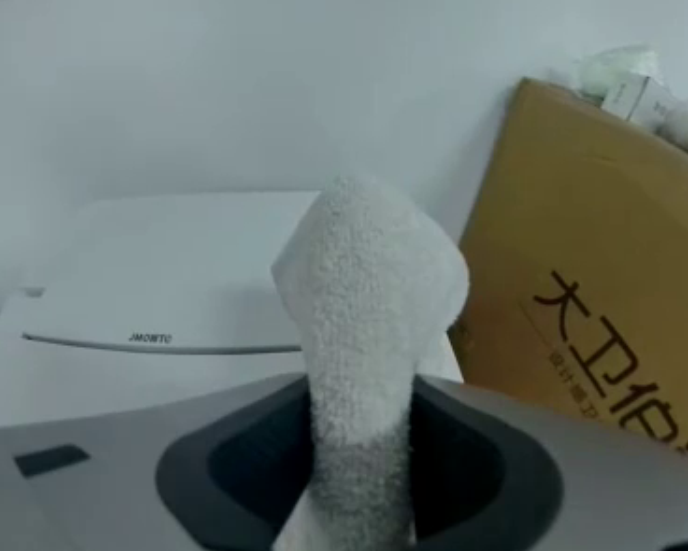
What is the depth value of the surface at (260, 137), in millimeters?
367 mm

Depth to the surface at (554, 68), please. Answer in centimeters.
32.0 cm

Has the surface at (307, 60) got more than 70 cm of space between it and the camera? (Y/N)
N

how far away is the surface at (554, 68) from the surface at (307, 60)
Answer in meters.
0.406 m

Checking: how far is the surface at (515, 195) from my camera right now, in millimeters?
380 mm

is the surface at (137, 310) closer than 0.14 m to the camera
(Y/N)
N

